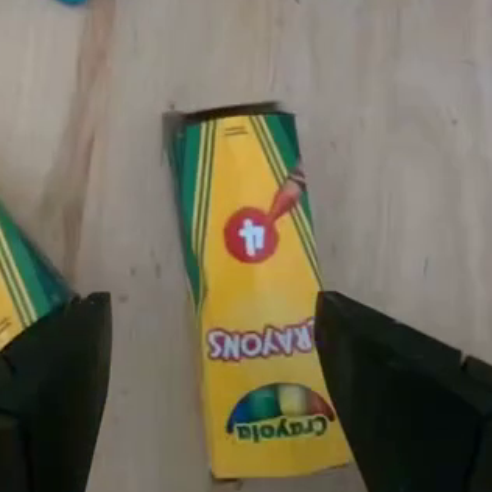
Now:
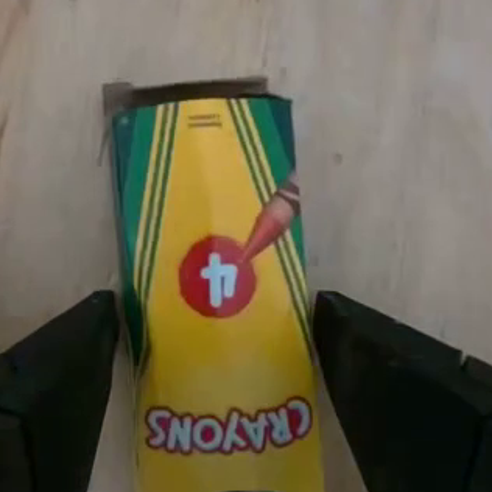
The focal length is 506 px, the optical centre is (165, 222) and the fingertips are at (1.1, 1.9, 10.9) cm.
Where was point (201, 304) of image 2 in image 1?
[240, 254]
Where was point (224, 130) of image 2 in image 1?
[249, 136]
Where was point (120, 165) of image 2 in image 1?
[178, 165]
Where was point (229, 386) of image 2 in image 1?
[264, 311]
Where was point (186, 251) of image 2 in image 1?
[227, 218]
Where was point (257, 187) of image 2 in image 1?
[274, 174]
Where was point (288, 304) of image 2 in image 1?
[302, 252]
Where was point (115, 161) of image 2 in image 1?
[175, 162]
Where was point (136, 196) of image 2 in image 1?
[191, 185]
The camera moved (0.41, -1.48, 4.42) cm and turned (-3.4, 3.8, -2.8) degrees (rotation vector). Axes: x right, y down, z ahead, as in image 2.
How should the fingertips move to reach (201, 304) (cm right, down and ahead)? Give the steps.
Match in image 1: (240, 254)
Lens distortion: small
Corrected for the turn = (240, 254) rotated by (3.4, -3.8, 2.8) degrees = (205, 227)
Shift in y = 227 - 304 = -77 px
Pixels from centre = 227 - 222 = 5 px
Depth = (focal length * move down - pixels from centre * move ahead) / shift = (506 * (-1.48) - 5 * 4.42) / (-77) = (-748.88 - 22.1) / (-77) = -770.98 / (-77) = 10.0 cm
Right of the camera = (x - centre x) * depth / focal length = (201 - 165) * 10.0 / 506 = 0.7 cm
Down from the camera = (y - centre y) * depth / focal length = (304 - 222) * 10.0 / 506 = 1.6 cm
From the fingertips = (right, down, depth) - fingertips = (0.7, 1.6, 10.0) - (1.1, 1.9, 10.9) = (-0.4, -0.3, -0.9) cm
Between the fingers? yes
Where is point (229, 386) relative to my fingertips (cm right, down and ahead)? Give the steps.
Match in image 1: (264, 311)
Lens distortion: small
Corrected for the turn = (264, 311) rotated by (3.4, -3.8, 2.8) degrees = (225, 283)
Shift in y = 283 - 386 = -103 px
Pixels from centre = 283 - 222 = 61 px
Depth = (focal length * move down - pixels from centre * move ahead) / shift = (506 * (-1.48) - 61 * 4.42) / (-103) = (-748.88 - 269.62) / (-103) = -1018.5 / (-103) = 9.9 cm
Right of the camera = (x - centre x) * depth / focal length = (229 - 165) * 9.9 / 506 = 1.3 cm
Down from the camera = (y - centre y) * depth / focal length = (386 - 222) * 9.9 / 506 = 3.2 cm
From the fingertips = (right, down, depth) - fingertips = (1.3, 3.2, 9.9) - (1.1, 1.9, 10.9) = (0.2, 1.3, -1.0) cm
Between the fingers? yes
